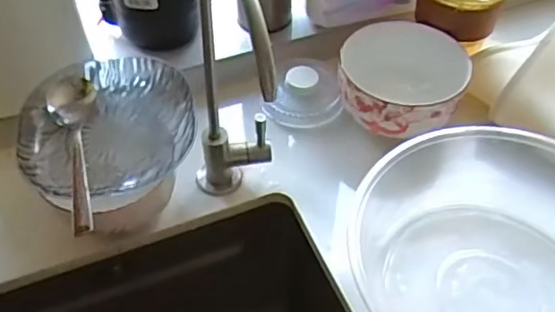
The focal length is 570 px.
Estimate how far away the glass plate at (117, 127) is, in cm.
48.6
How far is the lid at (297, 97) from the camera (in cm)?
60.5
